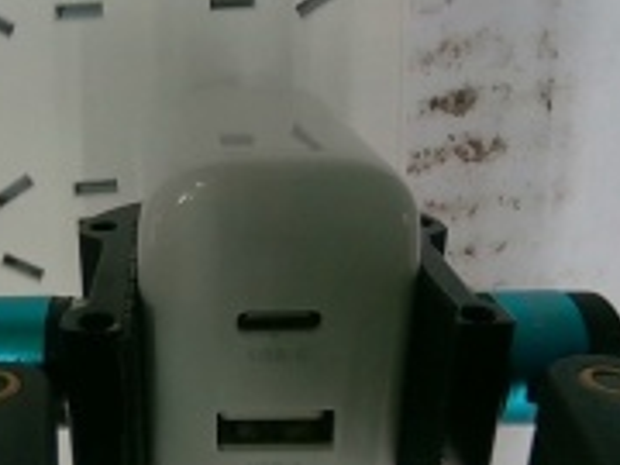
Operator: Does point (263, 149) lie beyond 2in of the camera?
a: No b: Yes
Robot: b: Yes
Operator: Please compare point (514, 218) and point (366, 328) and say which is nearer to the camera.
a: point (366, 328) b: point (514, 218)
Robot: a: point (366, 328)
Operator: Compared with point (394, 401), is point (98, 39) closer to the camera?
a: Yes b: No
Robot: b: No
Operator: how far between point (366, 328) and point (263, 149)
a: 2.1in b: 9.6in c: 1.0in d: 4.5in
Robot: c: 1.0in
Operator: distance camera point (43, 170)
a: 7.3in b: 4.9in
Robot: b: 4.9in
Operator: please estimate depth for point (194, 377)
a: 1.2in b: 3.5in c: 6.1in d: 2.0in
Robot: b: 3.5in
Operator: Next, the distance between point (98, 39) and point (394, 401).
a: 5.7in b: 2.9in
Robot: b: 2.9in
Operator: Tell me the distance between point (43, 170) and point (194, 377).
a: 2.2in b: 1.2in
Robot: a: 2.2in
